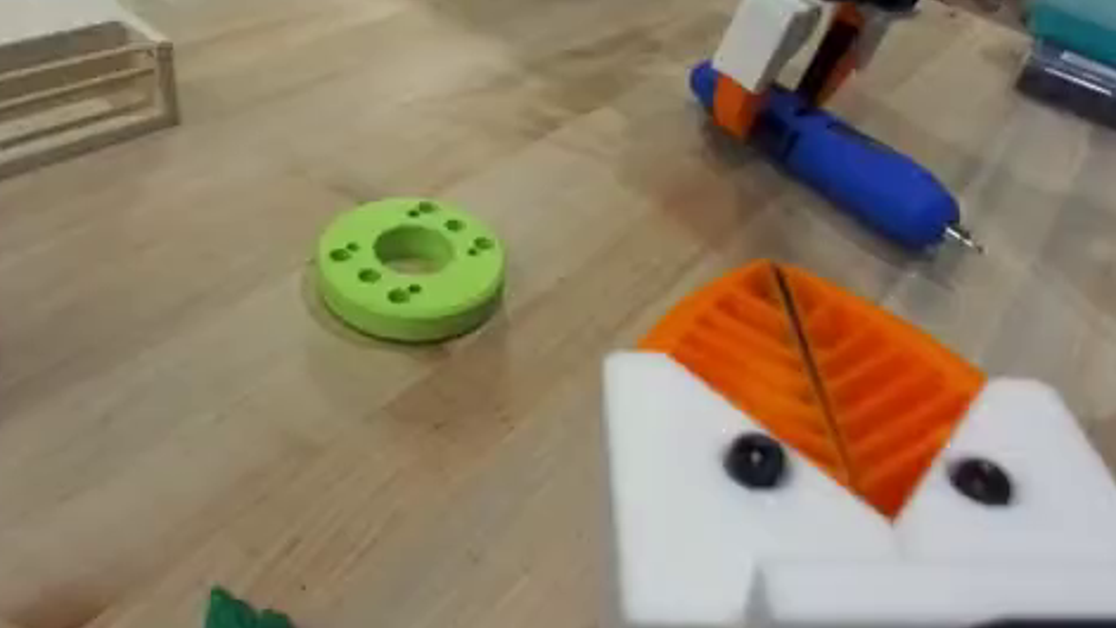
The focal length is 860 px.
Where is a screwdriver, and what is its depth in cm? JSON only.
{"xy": [863, 176], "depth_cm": 51.2}
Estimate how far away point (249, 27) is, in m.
0.599
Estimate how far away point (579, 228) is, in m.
0.479
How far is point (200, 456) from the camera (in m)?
0.325
